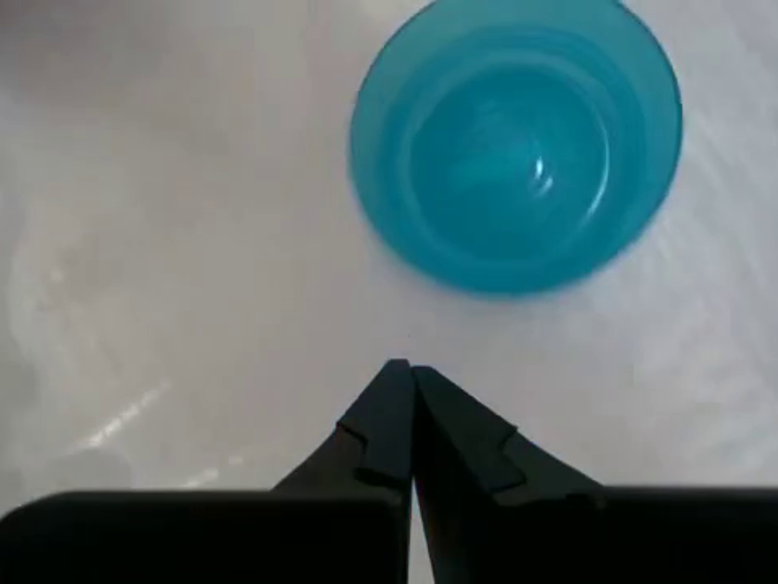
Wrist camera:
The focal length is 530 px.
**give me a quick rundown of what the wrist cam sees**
A translucent blue bowl sits near the top of the frame on a pale, slightly wrinkled surface with some shiny spots. The black gripper jaws come in from the bottom edge, with their tips close together. Nothing is being held.

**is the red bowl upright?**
The bowl is blue, not red, and it looks upright with its open side facing the camera.

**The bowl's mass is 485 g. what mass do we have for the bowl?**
The bowl's mass is 485 g.

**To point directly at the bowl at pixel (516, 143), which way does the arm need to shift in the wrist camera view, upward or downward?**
up

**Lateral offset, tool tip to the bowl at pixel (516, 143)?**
right 2.4 inches

